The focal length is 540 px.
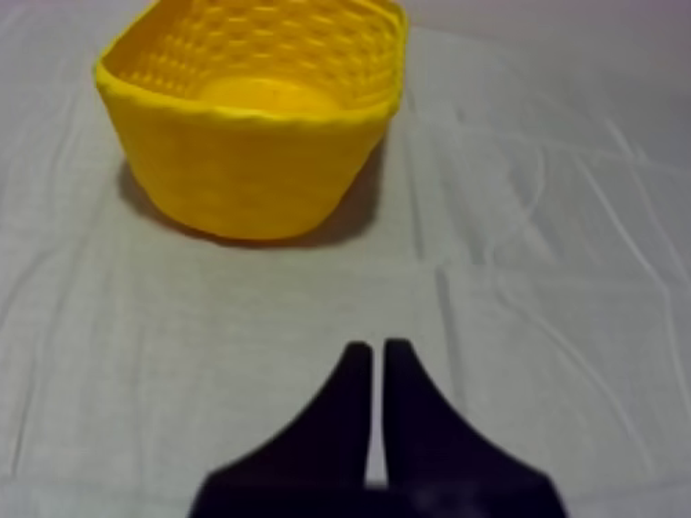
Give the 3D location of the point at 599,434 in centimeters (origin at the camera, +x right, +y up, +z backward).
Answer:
(14.9, -10.6, -28.1)

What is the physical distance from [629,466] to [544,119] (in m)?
0.35

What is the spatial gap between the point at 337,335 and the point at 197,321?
80mm

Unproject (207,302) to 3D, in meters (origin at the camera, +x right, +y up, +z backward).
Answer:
(-0.081, -0.025, -0.306)

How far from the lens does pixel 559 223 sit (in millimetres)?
398

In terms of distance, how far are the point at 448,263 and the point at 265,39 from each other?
0.821ft

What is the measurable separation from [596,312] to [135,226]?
31.9 cm

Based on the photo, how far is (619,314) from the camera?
0.34 metres

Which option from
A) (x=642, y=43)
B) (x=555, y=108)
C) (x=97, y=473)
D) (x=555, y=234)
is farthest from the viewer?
(x=642, y=43)

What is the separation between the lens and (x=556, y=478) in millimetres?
261

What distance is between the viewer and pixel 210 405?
0.867 feet

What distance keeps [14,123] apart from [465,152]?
15.40 inches

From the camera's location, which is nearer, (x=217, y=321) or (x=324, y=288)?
(x=217, y=321)

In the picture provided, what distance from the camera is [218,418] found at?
0.26 meters

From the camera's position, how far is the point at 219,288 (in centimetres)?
31.4

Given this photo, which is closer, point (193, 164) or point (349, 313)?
point (193, 164)

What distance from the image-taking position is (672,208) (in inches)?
17.49

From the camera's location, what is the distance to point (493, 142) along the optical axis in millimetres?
456

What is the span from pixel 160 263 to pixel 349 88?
0.720 ft

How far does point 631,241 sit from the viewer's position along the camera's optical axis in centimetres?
39.9

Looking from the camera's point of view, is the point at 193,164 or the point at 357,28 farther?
the point at 357,28

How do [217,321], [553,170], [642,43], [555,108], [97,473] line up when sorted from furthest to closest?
[642,43] → [555,108] → [553,170] → [217,321] → [97,473]

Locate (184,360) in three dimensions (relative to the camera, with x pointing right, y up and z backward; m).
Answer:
(-0.088, -0.055, -0.280)
